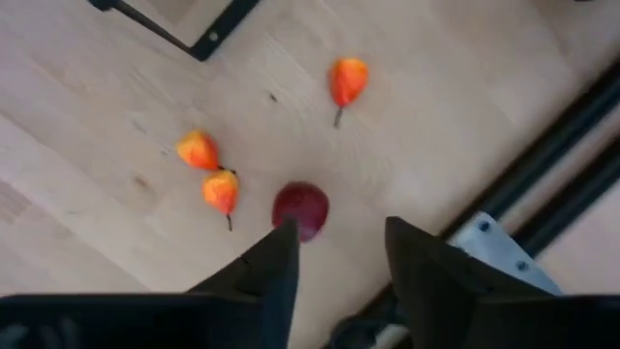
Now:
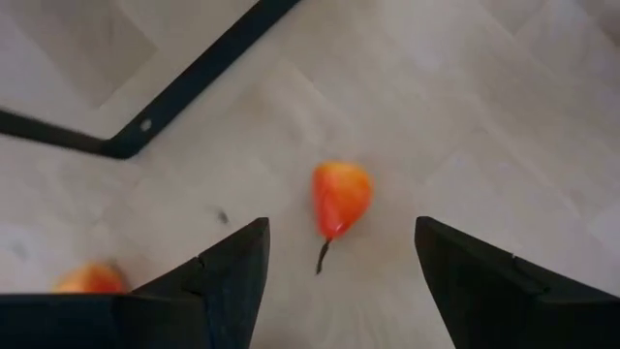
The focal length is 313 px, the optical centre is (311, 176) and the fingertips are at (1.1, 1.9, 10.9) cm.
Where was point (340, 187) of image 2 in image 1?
[350, 74]
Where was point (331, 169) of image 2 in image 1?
[345, 65]
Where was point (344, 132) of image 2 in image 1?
[349, 39]
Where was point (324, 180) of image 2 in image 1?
[340, 72]
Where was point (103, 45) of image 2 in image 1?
out of view
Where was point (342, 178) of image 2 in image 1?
[351, 71]
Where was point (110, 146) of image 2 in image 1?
[193, 50]
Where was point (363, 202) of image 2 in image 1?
[364, 83]
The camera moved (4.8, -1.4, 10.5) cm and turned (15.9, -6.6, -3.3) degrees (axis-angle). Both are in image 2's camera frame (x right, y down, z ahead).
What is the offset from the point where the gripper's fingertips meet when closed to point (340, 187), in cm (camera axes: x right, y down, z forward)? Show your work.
Match in image 1: (350, 74)
Lens distortion: small
Corrected for the turn = (350, 74) rotated by (-15.9, 6.6, 3.3) degrees = (388, 166)
Shift in x = 388 − 340 = 48 px
Pixels from centre = 388 − 311 = 77 px
Depth = (focal length × move right − pixels from centre × move ahead) / shift = (313 × 4.8 − 77 × 10.5) / 48 = (1502.4 − 808.5) / 48 = 693.9 / 48 = 14.5 cm
Right of the camera = (x − centre x) × depth / focal length = (340 − 311) × 14.5 / 313 = 1.3 cm
Down from the camera = (y − centre y) × depth / focal length = (187 − 176) × 14.5 / 313 = 0.5 cm
From the fingertips = (right, down, depth) − fingertips = (1.3, 0.5, 14.5) − (1.1, 1.9, 10.9) = (0.2, -1.4, 3.6) cm
Is that point where the fingertips would close? no
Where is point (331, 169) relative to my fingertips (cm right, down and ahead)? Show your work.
Match in image 1: (345, 65)
Lens distortion: small
Corrected for the turn = (345, 65) rotated by (-15.9, 6.6, 3.3) degrees = (383, 158)
Shift in x = 383 − 331 = 52 px
Pixels from centre = 383 − 311 = 72 px
Depth = (focal length × move right − pixels from centre × move ahead) / shift = (313 × 4.8 − 72 × 10.5) / 52 = (1502.4 − 756) / 52 = 746.4 / 52 = 14.4 cm
Right of the camera = (x − centre x) × depth / focal length = (331 − 311) × 14.4 / 313 = 0.9 cm
Down from the camera = (y − centre y) × depth / focal length = (169 − 176) × 14.4 / 313 = -0.3 cm
From the fingertips = (right, down, depth) − fingertips = (0.9, -0.3, 14.4) − (1.1, 1.9, 10.9) = (-0.2, -2.2, 3.5) cm
Is that point where the fingertips would close? no
